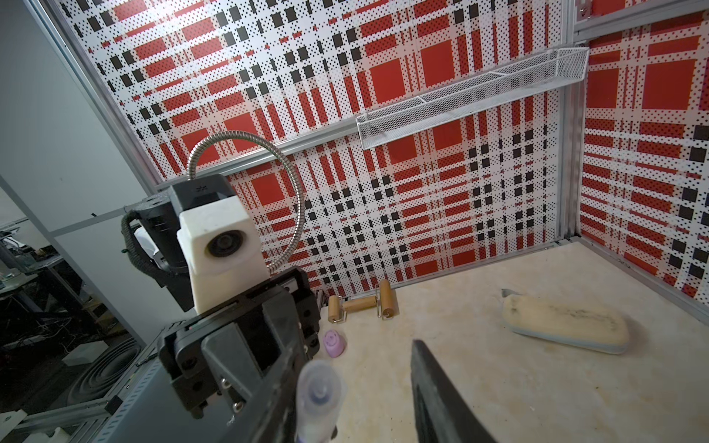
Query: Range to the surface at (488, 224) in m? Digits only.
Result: 0.706
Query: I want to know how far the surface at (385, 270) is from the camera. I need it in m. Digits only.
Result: 0.764
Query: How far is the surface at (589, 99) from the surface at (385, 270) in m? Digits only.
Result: 0.621
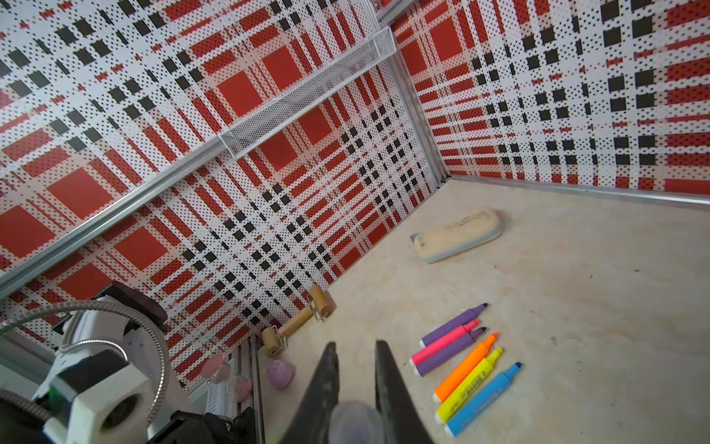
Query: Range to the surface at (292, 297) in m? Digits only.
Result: 0.718
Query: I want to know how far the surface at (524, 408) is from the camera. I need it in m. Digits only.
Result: 0.291
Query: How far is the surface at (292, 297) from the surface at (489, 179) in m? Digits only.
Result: 0.649
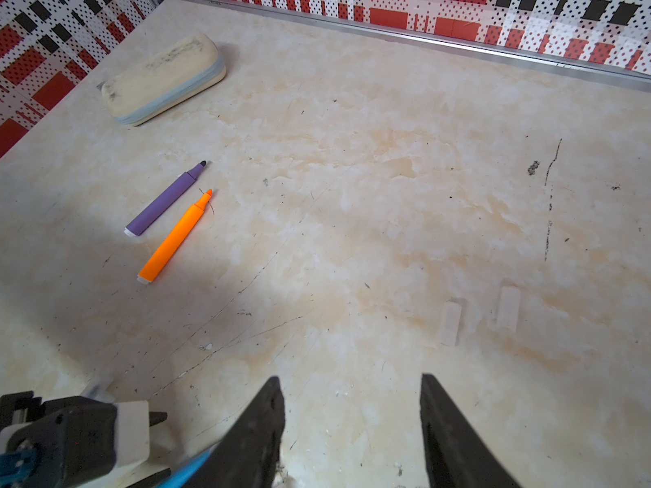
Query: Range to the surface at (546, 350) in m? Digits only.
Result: 0.220
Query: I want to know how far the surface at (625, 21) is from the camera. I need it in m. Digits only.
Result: 0.300
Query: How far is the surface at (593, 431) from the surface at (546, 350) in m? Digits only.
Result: 0.059
